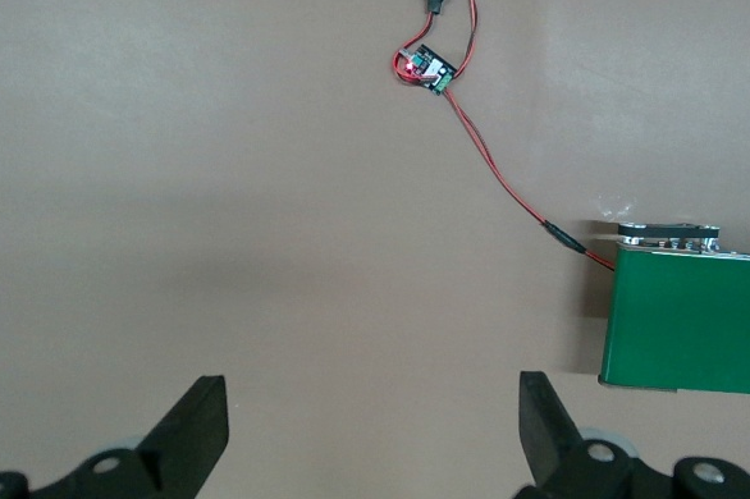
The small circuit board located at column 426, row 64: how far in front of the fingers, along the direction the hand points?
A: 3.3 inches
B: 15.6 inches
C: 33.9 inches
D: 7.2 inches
B
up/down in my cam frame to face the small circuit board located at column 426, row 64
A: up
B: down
A
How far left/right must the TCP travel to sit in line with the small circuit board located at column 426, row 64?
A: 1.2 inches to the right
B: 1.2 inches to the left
A
